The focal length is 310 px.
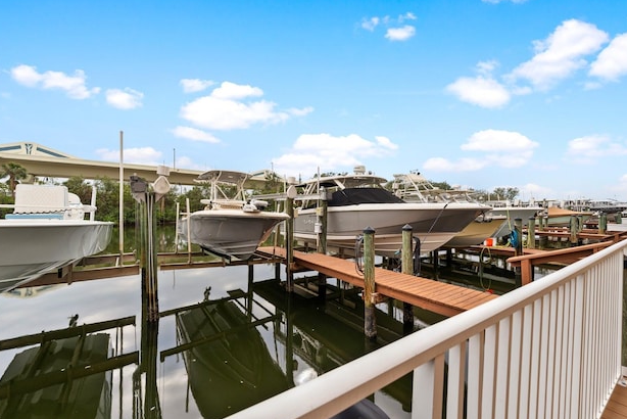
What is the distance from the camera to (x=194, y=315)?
6573mm

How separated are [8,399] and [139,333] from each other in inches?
72.9

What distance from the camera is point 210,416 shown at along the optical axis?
352 cm

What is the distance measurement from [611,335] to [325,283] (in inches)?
225

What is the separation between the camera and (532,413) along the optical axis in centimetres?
123

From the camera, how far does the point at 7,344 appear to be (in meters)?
4.90

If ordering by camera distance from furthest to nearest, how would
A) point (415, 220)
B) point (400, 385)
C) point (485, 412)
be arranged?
point (415, 220) → point (400, 385) → point (485, 412)

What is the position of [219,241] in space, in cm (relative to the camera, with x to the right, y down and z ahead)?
(-202, 69, 653)

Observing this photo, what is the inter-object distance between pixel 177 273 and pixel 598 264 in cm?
1090

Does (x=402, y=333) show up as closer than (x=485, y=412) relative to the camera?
No

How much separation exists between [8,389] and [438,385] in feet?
18.4

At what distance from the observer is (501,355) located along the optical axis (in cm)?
104

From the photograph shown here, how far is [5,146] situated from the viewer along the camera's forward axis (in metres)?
22.9

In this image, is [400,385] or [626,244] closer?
[626,244]

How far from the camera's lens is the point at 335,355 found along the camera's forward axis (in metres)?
4.98

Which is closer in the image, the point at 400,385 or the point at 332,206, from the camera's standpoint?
the point at 400,385

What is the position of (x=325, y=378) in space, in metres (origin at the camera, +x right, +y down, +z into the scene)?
(0.02, 0.32, 0.58)

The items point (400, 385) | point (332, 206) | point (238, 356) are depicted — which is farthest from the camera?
point (332, 206)

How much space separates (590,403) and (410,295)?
8.69 feet

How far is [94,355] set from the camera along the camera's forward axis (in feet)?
16.0

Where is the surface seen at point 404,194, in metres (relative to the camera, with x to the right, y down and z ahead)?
(3.07, -0.49, 10.25)

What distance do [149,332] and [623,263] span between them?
6456 mm

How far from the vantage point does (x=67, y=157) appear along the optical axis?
28.7m
